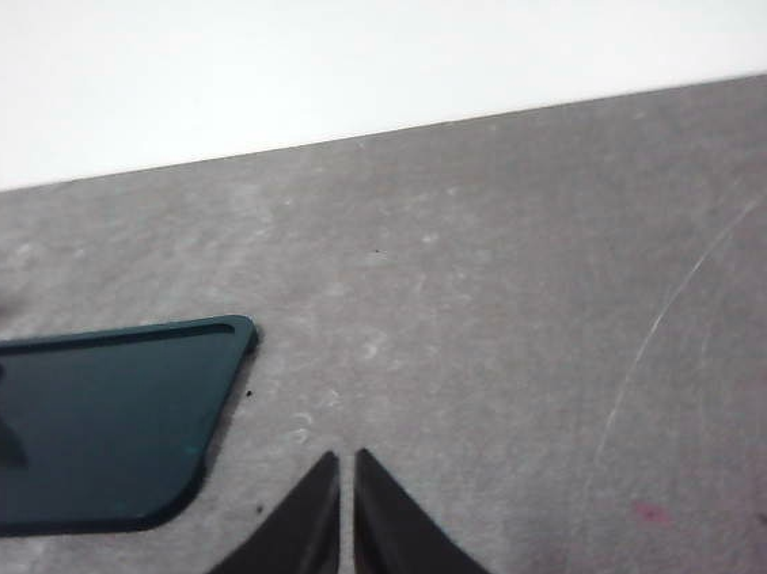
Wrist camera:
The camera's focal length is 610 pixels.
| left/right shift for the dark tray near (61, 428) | Left: 0.159 m. |
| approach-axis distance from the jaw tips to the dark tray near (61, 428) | 0.198 m. |
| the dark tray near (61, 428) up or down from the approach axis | Down. |
